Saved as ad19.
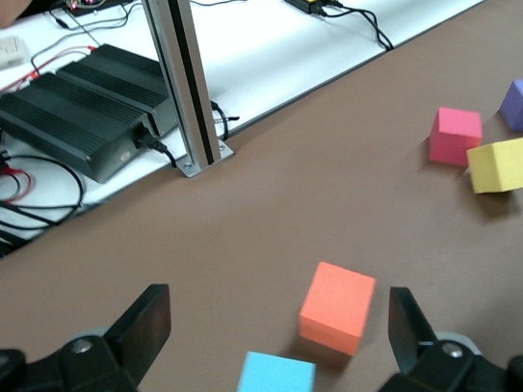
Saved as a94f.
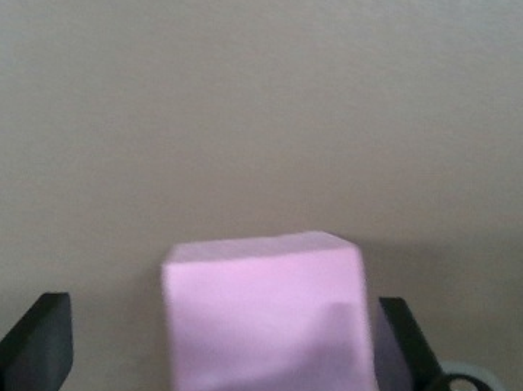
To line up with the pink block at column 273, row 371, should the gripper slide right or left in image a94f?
right
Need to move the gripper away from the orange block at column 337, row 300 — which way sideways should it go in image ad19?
left
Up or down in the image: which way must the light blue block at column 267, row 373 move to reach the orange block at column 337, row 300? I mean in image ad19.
up
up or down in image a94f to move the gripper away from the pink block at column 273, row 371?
up
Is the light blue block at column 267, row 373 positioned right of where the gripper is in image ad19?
No
